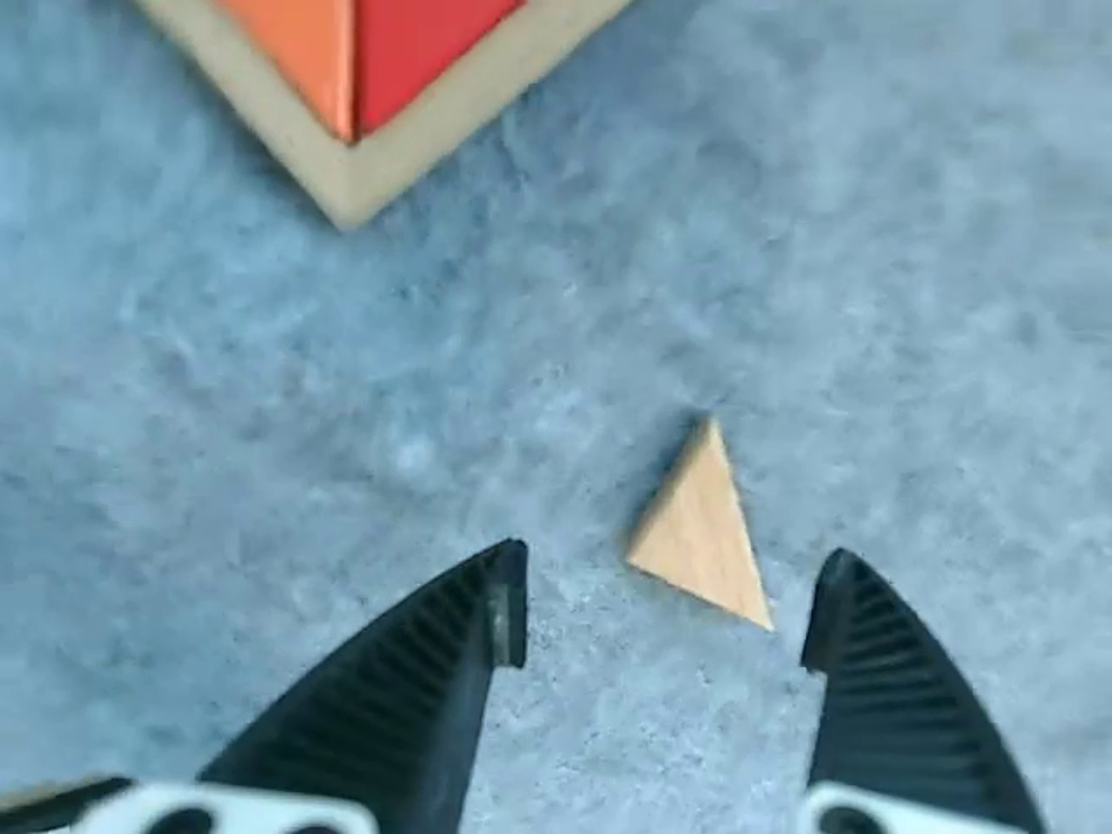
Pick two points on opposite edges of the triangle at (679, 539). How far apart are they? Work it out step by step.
Physical span: about 2.3 cm
Endpoints: (628, 553), (744, 523)
Span in the image = sqrt((744 - 628)^2 + (553 - 523)^2) = 120 px
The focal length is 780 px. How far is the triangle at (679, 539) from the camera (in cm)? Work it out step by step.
Depth = focal length * physical span / span in the image = 780 * 2.3 / 120 = 14.9 cm
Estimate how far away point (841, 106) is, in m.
0.138
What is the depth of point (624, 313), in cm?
14.5
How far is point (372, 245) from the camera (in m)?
0.139
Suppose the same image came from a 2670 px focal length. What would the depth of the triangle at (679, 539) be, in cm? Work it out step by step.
Depth = focal length * physical span / span in the image = 2670 * 2.3 / 120 = 51.2 cm
